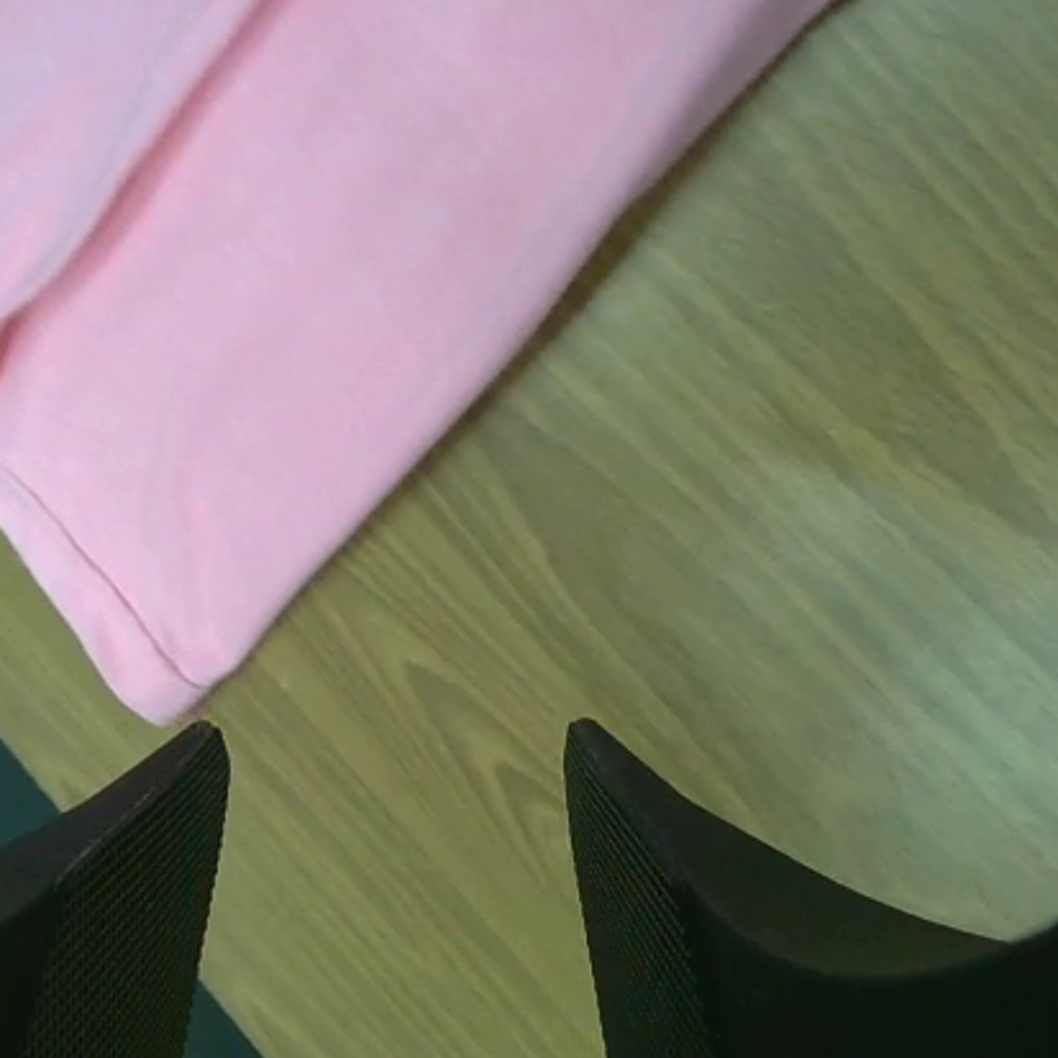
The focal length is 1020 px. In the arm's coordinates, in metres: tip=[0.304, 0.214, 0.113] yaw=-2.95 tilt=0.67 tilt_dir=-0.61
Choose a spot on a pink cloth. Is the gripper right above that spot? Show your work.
Pink cloth: pixel (185, 260)
Spot straight below the gripper: (611, 549)
Gap right in the image ~ -0.115 m
Gap up in the image ~ 0.059 m
Image right, in the arm's axes = (cos(yaw), sin(yaw)) = (cos(-2.95), sin(-2.95)) = (-0.982, -0.190)
Image up, in the arm's axes = (-sin(yaw), cos(yaw)) = (0.190, -0.982)
Move = gap right * image right + gap up * image up = -0.115 * (-0.982, -0.190) + 0.059 * (0.190, -0.982) = (0.124, -0.036) m
Target = tip + move = (0.304, 0.214) + (0.124, -0.036) = (0.428, 0.178) m
Distance to move = sqrt(0.124**2 + (-0.036)**2) = 0.129 m
Lined up (within 0.02 m)? 0.129 >= 0.02, so no
